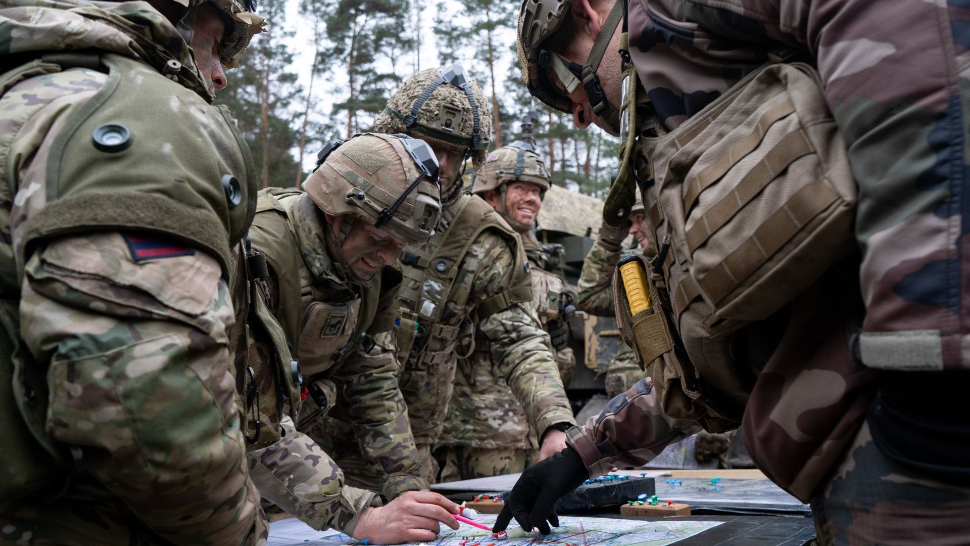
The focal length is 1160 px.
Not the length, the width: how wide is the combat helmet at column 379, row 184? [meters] around 0.255 meters
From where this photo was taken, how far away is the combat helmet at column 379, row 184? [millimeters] around 2285 millimeters
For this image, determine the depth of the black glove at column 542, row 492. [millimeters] around 1904 millimeters
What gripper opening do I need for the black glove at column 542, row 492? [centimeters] around 10.6 centimeters
